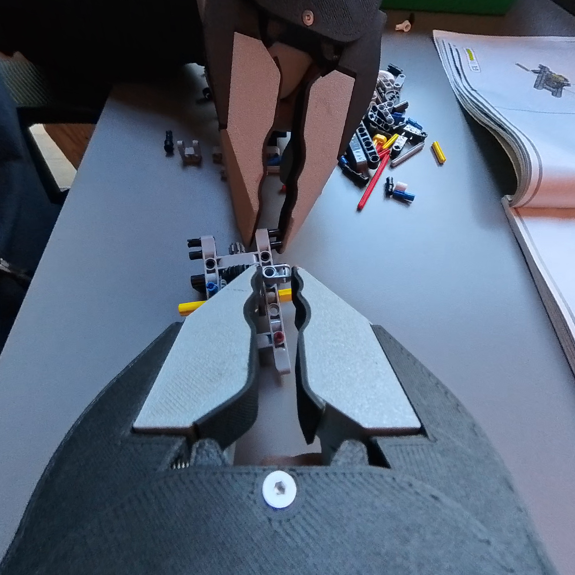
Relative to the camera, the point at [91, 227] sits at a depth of 7.9 inches.
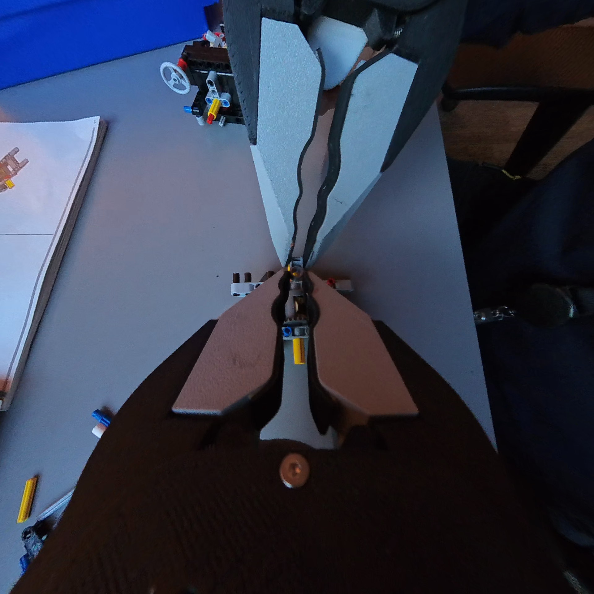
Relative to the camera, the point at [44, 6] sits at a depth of 9.2 inches.
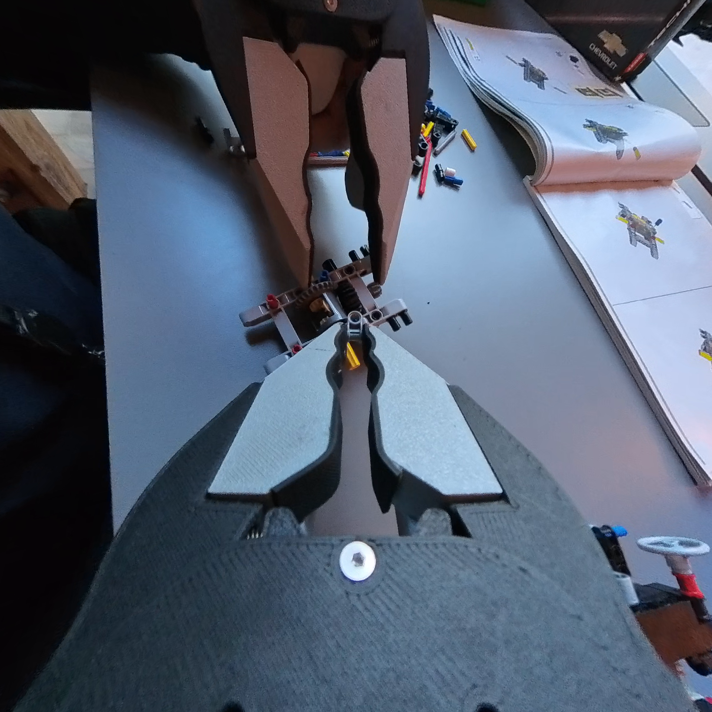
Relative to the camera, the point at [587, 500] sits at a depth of 7.1 inches.
